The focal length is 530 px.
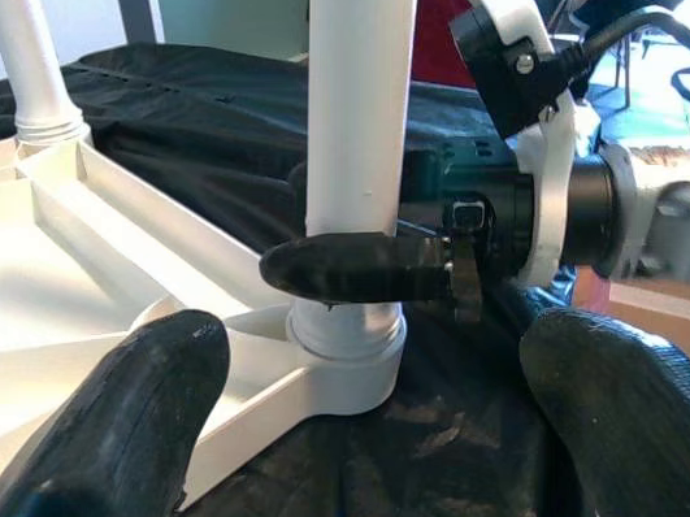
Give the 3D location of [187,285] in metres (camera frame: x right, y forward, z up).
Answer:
(-0.092, 0.306, -0.016)

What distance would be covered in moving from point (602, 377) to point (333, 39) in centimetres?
13.8

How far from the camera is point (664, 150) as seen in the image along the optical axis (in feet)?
0.711

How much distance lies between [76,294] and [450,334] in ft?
0.683

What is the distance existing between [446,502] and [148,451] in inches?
6.35

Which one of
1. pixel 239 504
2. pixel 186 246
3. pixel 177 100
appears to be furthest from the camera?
pixel 177 100

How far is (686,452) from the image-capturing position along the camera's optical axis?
0.202 feet

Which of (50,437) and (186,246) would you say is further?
(186,246)

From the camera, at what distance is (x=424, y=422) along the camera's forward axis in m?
0.229

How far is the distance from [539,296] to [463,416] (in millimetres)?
81

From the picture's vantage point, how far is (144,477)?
65 millimetres

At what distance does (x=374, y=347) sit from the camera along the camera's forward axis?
225mm

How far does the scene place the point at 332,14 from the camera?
0.172 metres

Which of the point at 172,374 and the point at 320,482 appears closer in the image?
the point at 172,374

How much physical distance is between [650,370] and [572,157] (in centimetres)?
15.6

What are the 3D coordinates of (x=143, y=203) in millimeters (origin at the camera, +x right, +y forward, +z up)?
(-137, 357, 37)

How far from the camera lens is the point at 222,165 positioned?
43.8cm

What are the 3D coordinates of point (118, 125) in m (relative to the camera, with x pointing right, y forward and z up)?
(-0.197, 0.458, 0.115)

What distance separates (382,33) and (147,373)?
5.50 inches

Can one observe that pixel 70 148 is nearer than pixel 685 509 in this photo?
No

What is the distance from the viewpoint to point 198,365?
8.5 centimetres

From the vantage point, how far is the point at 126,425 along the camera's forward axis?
0.063 metres

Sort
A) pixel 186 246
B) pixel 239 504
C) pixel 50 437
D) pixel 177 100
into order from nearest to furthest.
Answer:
pixel 50 437 < pixel 239 504 < pixel 186 246 < pixel 177 100
